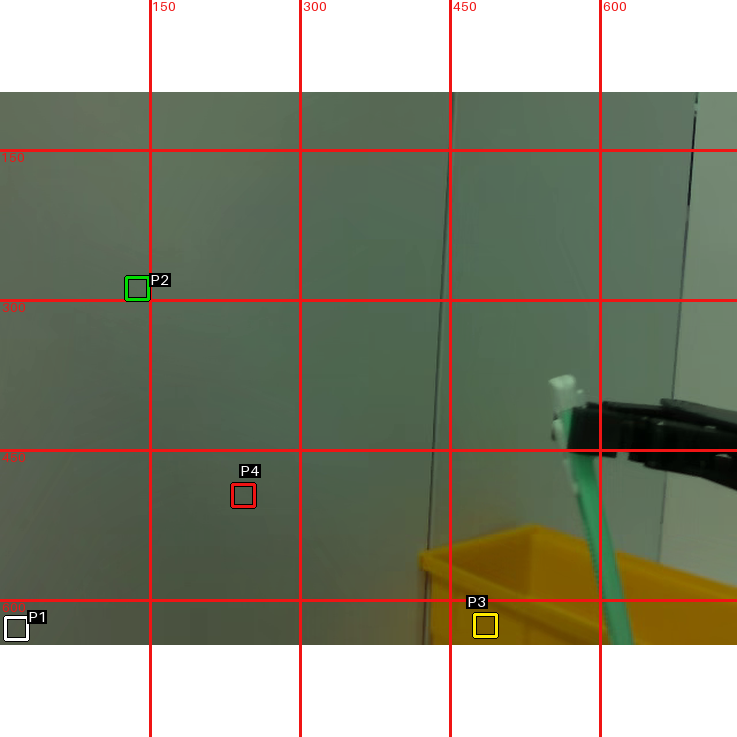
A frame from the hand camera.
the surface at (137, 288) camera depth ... 0.35 m
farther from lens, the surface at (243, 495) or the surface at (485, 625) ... the surface at (485, 625)
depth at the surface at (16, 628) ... 0.33 m
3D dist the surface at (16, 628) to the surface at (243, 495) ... 0.13 m
